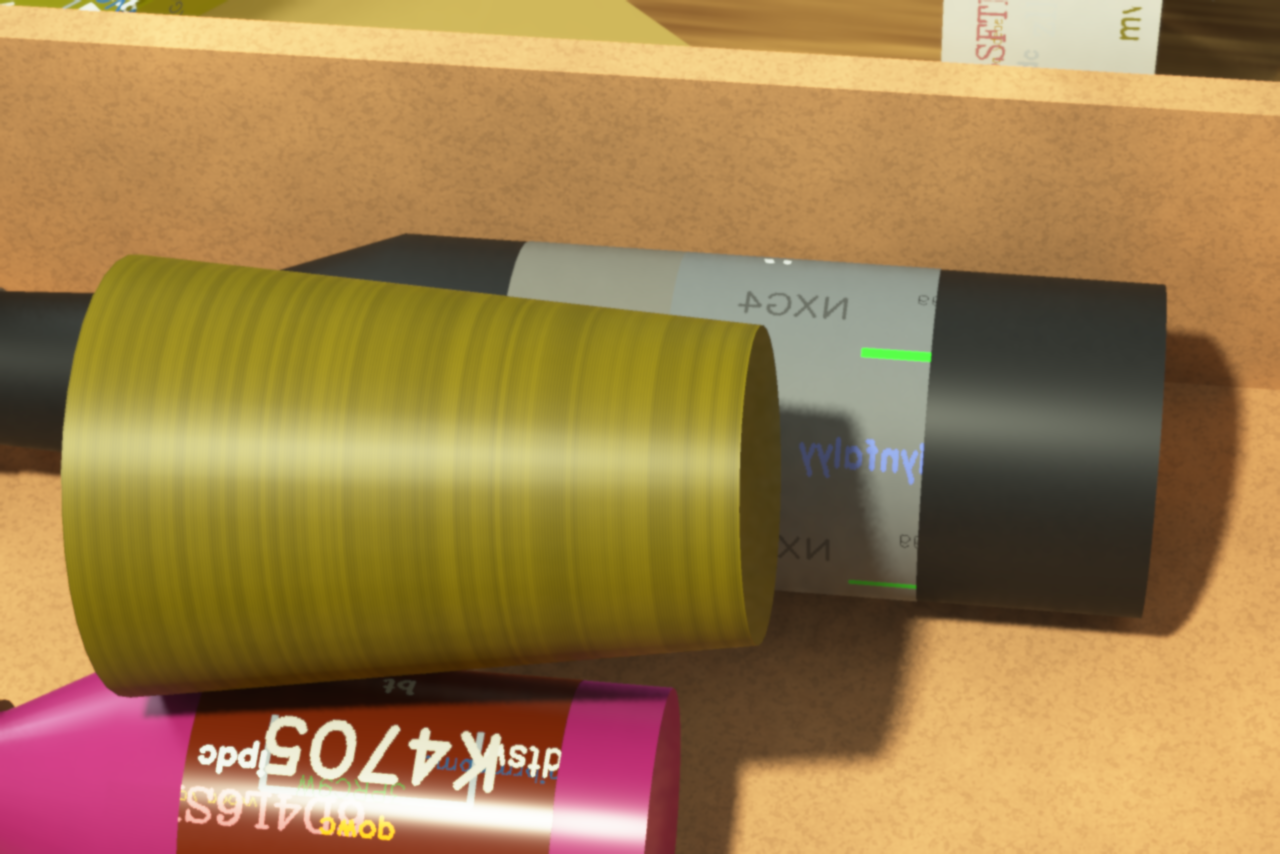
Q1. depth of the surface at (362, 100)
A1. Roughly 622 millimeters from the viewpoint.

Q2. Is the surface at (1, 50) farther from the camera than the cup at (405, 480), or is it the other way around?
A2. The surface at (1, 50) sits farther back.

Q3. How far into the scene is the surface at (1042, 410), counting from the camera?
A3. It's about 573 millimeters away.

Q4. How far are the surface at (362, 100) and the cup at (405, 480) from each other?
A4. ~144 millimeters

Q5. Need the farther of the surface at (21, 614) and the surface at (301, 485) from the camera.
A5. The surface at (21, 614) is further.

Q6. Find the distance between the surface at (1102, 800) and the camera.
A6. The depth is 587 millimeters.

